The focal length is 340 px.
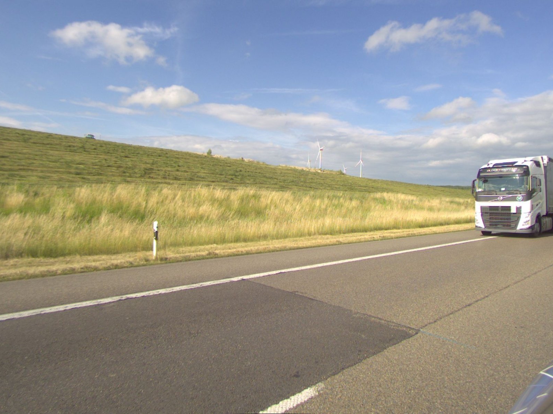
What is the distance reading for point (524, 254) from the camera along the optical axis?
10.3 metres

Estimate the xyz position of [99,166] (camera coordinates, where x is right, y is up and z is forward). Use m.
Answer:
(-18.65, 4.16, 36.08)

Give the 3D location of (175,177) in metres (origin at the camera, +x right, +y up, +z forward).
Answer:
(-11.26, 3.15, 38.25)

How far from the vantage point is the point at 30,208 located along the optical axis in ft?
56.1

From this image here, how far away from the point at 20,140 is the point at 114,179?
25074mm

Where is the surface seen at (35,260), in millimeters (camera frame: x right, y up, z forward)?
(-6449, -1372, 9167)

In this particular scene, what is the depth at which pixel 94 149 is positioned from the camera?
51573 mm

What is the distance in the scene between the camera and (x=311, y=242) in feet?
43.8

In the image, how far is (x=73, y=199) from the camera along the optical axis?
20374mm

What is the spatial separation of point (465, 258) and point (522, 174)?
31.9 ft

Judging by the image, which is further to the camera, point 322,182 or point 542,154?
point 322,182

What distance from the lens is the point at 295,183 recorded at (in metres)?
55.0

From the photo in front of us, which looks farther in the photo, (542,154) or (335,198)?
(335,198)

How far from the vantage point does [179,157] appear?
61942 mm

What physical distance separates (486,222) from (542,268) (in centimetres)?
996

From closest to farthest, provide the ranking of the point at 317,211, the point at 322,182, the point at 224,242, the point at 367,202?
1. the point at 224,242
2. the point at 317,211
3. the point at 367,202
4. the point at 322,182

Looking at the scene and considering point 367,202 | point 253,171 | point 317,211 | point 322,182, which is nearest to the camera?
point 317,211

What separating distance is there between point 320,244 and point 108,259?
7.16 meters

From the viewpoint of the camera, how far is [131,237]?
11.7 m

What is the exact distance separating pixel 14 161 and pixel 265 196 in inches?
893

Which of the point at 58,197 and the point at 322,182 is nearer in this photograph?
the point at 58,197

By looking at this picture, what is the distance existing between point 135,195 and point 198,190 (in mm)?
5354

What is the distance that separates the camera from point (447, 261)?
9.03 meters
